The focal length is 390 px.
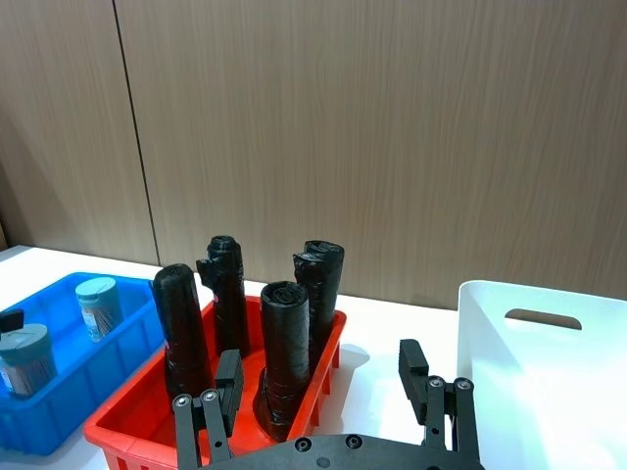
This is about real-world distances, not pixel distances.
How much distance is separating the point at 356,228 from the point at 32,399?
0.447 metres

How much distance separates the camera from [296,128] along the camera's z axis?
58.2 cm

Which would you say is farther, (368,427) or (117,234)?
(117,234)

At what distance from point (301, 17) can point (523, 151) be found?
0.347 m

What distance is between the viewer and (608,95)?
44.8cm

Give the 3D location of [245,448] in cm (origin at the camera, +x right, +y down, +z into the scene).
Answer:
(-6.6, 21.3, 38.2)

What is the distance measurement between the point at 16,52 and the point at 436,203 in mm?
774

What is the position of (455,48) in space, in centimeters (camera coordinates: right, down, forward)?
(17.9, -23.5, 48.0)

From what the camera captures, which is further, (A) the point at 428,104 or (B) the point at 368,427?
(A) the point at 428,104

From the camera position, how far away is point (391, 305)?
0.626 meters

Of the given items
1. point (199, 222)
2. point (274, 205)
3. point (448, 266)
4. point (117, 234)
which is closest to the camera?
point (448, 266)

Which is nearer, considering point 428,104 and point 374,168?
point 428,104

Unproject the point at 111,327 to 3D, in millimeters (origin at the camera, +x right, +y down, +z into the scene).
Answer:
(-275, 126, 525)

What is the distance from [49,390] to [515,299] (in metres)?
0.492

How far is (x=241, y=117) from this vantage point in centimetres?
60.4

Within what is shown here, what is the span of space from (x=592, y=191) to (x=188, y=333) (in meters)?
0.515

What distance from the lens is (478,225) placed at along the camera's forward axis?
549 mm

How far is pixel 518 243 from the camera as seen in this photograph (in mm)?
540

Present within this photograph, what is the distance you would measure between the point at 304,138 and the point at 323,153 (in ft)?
0.122

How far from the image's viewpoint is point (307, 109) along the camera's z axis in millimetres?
567

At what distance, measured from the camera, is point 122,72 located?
0.637m

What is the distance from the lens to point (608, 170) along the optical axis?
0.475 m

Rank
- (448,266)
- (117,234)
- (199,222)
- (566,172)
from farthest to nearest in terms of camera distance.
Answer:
(117,234)
(199,222)
(448,266)
(566,172)
